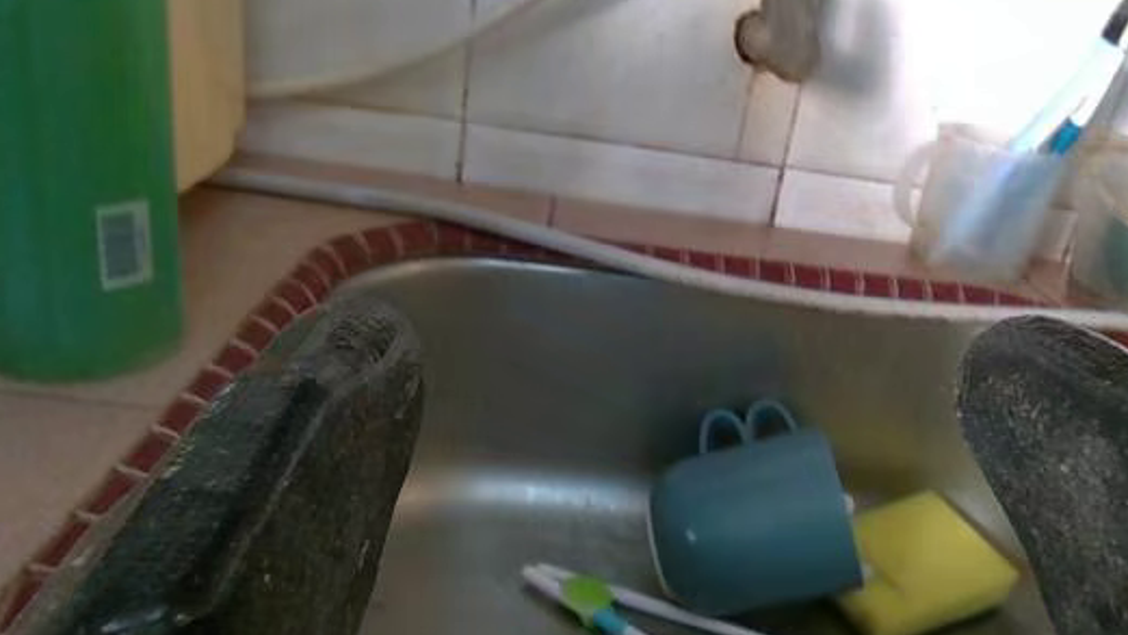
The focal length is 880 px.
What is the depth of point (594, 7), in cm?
48.5
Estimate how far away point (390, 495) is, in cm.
9.3
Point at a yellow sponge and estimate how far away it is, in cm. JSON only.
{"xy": [938, 573], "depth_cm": 45.6}
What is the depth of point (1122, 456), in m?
0.07
